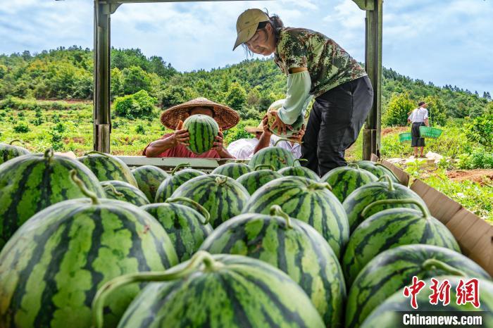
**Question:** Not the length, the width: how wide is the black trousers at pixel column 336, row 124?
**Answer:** approximately 1.1 feet

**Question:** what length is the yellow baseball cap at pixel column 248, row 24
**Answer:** approximately 1.0 feet

